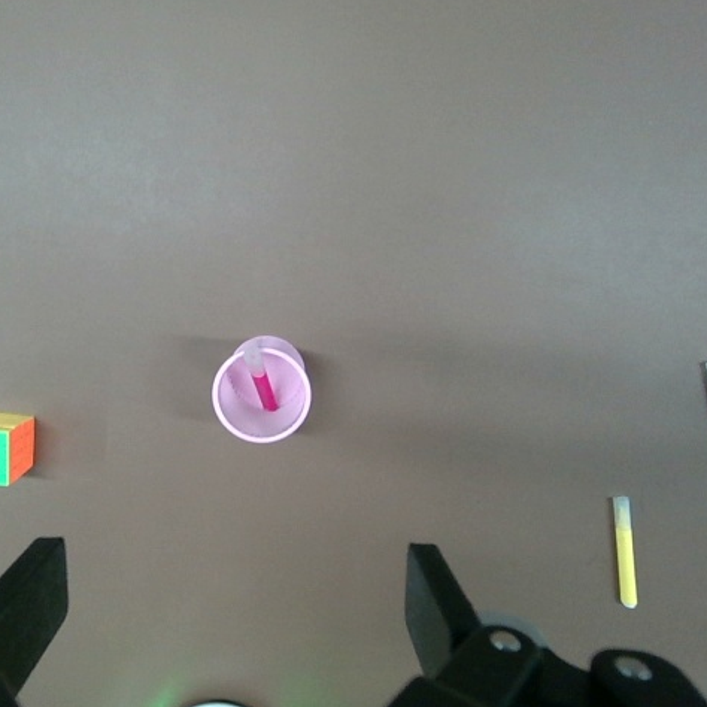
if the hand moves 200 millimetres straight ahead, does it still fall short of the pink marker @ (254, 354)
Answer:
Yes
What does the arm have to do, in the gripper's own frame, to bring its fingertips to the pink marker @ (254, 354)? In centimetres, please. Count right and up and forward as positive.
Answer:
[-0.7, 3.6, 36.2]
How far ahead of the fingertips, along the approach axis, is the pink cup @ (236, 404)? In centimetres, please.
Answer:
42.7
